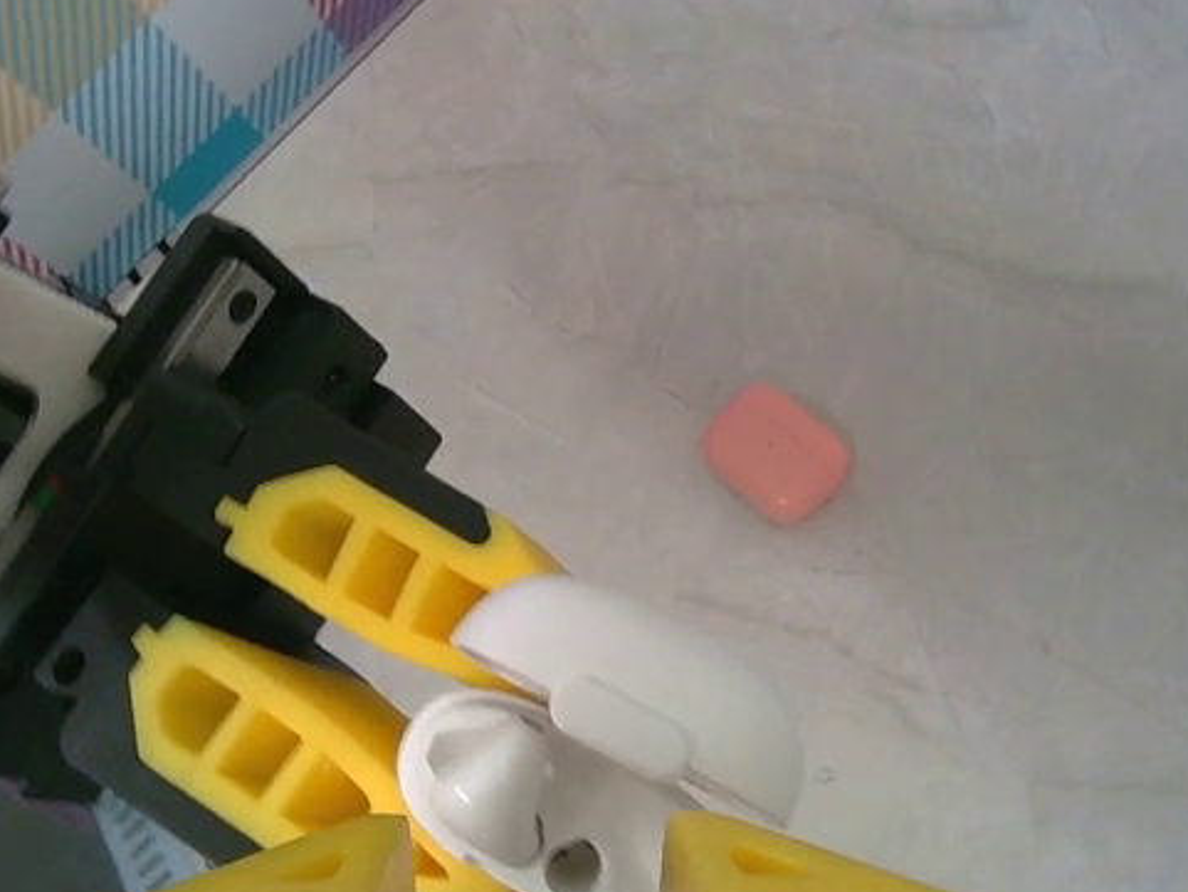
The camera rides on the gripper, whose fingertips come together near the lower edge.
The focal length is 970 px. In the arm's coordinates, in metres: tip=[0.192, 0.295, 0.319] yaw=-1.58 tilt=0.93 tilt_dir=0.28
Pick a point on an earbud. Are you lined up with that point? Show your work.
Earbud: pixel (485, 796)
Going straight down, the gripper lands at: (625, 876)
Offset right in the picture ≈ -0.014 m
Offset up in the picture ≈ 0.010 m
Picture right, in the arm's axes = (cos(yaw), sin(yaw)) = (cos(-1.58), sin(-1.58)) = (-0.009, -1.000)
Picture up, in the arm's axes = (-sin(yaw), cos(yaw)) = (1.000, -0.009)
Move = offset right · picture right + offset up · picture up = -0.014 · (-0.009, -1.000) + 0.010 · (1.000, -0.009) = (0.010, 0.014) m
Goal = tip + move = (0.192, 0.295) + (0.010, 0.014) = (0.202, 0.309) m
Distance to move = √(0.010² + 0.014²) = 0.017 m
Lined up (within 0.02 m)? 0.017 < 0.02, so yes
